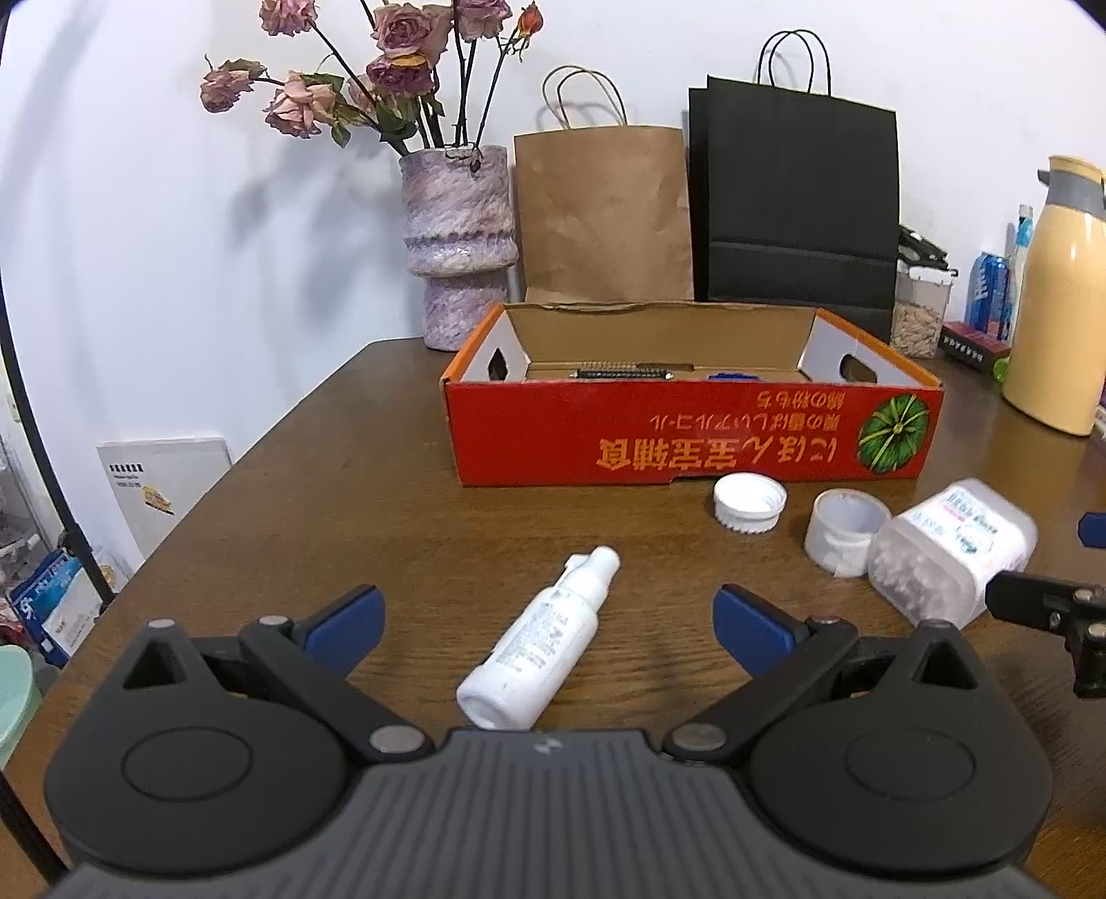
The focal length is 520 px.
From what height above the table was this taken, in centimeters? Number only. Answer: 16.7
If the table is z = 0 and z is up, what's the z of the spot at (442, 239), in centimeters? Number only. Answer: 13.4
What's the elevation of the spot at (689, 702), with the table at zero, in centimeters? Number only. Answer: 0.0
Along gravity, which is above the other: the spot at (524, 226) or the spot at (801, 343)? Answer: spot at (524, 226)
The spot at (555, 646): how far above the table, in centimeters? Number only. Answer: 2.7
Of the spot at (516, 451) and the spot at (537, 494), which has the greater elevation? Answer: spot at (516, 451)
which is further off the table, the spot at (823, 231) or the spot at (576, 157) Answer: spot at (576, 157)
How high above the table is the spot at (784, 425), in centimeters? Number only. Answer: 4.2
